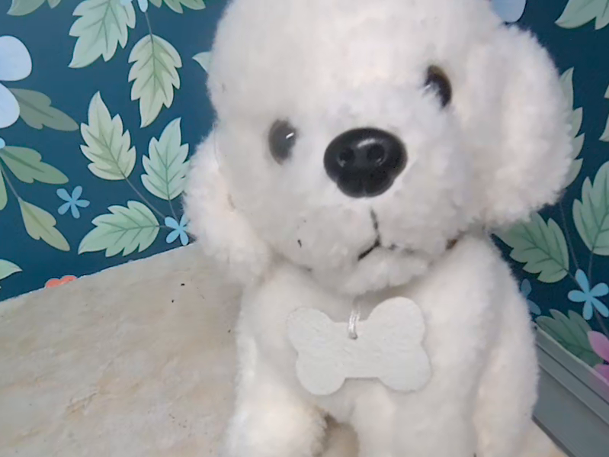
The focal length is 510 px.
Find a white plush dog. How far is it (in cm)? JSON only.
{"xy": [390, 139], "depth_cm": 14.6}
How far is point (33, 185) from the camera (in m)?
0.445
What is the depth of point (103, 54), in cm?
41.5
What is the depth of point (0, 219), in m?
0.449
